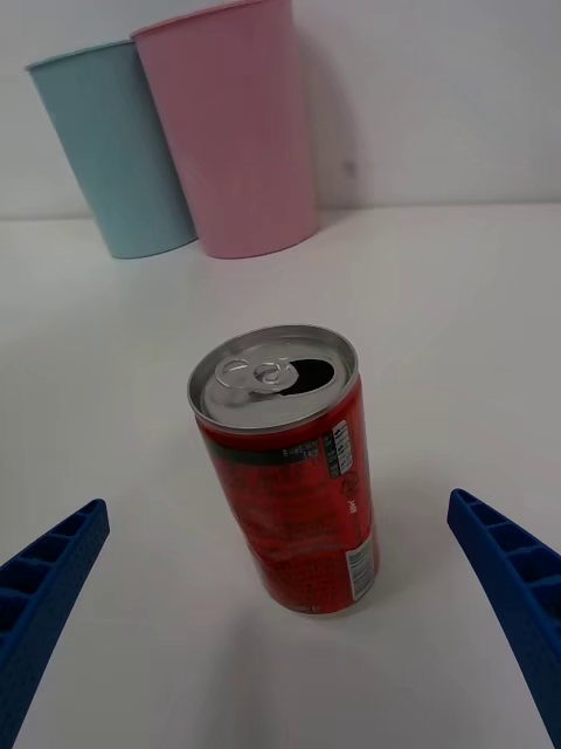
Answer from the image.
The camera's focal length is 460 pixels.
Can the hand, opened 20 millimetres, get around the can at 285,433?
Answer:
no
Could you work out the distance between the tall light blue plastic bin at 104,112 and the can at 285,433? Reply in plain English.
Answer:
The estimated distance from the can at 285,433 to the tall light blue plastic bin at 104,112 is 514 millimetres.
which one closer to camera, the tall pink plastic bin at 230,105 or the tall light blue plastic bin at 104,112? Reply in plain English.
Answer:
The nearer to the camera, of the tall pink plastic bin at 230,105 and the tall light blue plastic bin at 104,112, is the tall pink plastic bin.
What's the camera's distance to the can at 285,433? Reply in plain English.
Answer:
The can at 285,433 is at a depth of 123 millimetres.
